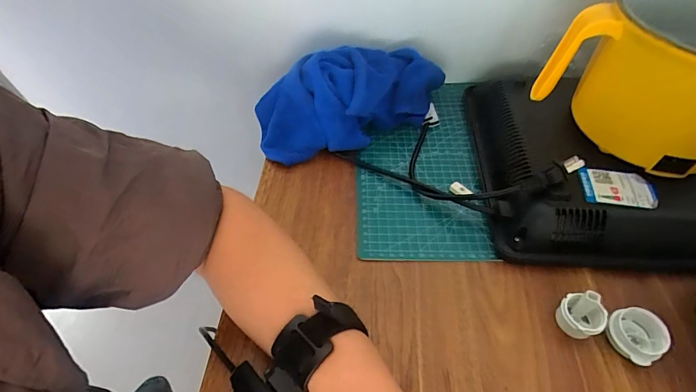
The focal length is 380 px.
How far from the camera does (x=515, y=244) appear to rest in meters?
0.38

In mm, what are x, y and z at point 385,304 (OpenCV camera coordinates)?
(34, 99, 349)

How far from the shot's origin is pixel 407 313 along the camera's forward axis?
343mm

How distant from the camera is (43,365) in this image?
212 millimetres

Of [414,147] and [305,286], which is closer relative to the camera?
[305,286]

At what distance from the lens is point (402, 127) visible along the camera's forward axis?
492 millimetres

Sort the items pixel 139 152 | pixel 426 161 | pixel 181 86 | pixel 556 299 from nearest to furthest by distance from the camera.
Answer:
pixel 139 152
pixel 556 299
pixel 426 161
pixel 181 86

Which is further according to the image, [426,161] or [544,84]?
[426,161]

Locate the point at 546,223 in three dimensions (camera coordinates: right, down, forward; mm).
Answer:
(189, 26, 362)

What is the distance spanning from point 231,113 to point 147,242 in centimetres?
44.3

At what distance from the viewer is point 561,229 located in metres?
0.36

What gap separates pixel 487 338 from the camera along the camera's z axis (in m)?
0.33

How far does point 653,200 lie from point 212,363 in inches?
16.75

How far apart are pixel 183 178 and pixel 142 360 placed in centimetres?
32.4

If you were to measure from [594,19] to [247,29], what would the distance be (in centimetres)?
37.5

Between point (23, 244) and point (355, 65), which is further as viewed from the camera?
point (355, 65)

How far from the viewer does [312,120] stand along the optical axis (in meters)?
0.45

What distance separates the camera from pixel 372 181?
0.44m

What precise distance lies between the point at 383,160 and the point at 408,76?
0.11m

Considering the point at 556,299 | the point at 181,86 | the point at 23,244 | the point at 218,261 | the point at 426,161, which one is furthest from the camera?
the point at 181,86

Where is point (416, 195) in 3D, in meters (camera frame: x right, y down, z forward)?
(0.076, 0.000, 0.425)

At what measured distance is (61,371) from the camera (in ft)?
0.77

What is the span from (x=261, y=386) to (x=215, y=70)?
0.47 metres
